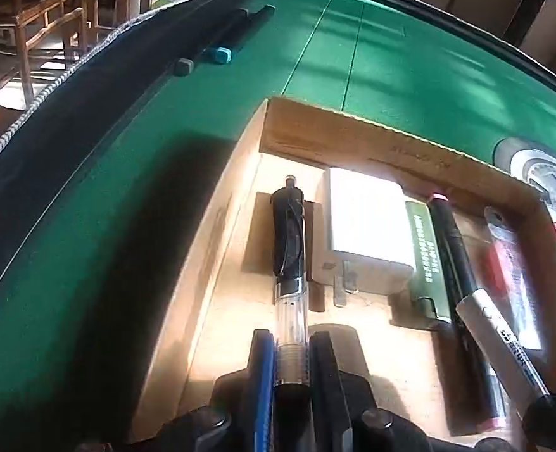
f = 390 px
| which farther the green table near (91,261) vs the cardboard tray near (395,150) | The cardboard tray. |
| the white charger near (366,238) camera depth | 17.4 cm. |
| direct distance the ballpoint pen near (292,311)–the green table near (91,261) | 9.7 cm. |
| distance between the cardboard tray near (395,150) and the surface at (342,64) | 16.4 cm. |
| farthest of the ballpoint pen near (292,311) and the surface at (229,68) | The surface at (229,68). |
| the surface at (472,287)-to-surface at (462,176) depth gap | 4.8 cm. |
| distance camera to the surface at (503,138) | 35.0 cm. |
